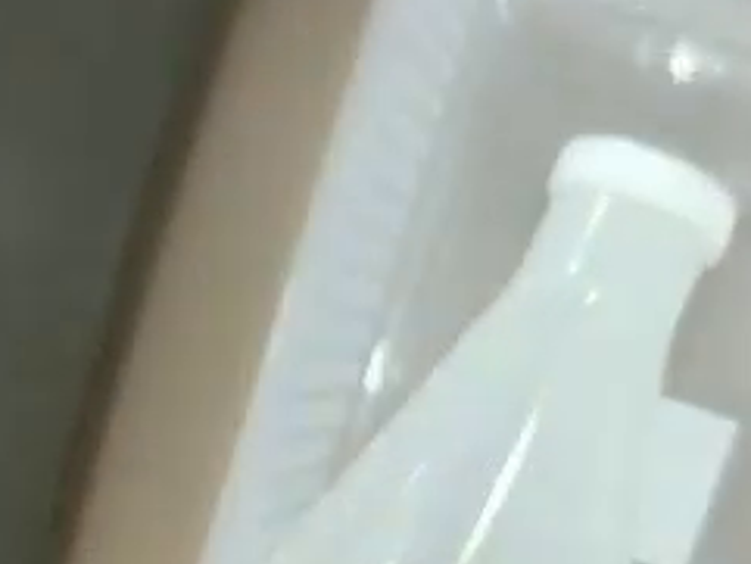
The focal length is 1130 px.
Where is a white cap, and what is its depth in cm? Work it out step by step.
Position in the image: (599, 163)
Opposite edges: (565, 152), (733, 227)
Size in pixels = sqrt((733 - 565)^2 + (227 - 152)^2) = 184 px
True size: about 5.1 cm
Depth = focal length * true size / size in pixels = 1130 * 5.1 / 184 = 31.3 cm
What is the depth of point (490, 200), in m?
0.352
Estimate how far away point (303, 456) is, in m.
0.325
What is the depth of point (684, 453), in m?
0.340
